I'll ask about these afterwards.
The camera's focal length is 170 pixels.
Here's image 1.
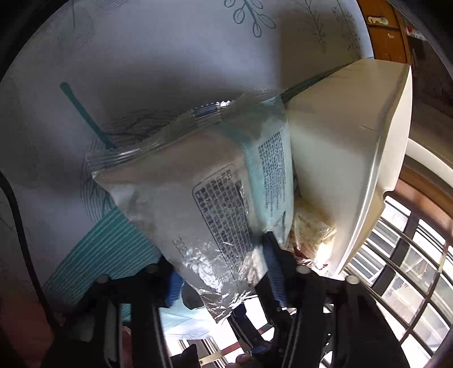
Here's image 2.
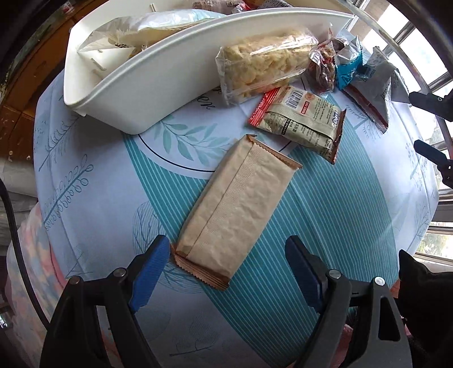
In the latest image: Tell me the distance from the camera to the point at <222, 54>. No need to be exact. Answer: 10cm
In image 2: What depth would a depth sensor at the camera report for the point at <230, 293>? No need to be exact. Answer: 14cm
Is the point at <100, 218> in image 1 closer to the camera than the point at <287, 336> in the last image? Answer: yes
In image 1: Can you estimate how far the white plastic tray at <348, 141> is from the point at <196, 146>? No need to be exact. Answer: 8cm
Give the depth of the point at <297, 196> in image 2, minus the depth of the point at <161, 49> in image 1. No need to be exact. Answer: 8cm
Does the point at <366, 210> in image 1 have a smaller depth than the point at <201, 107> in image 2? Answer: yes
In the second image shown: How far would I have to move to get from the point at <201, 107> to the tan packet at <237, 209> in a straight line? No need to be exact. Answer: 10cm
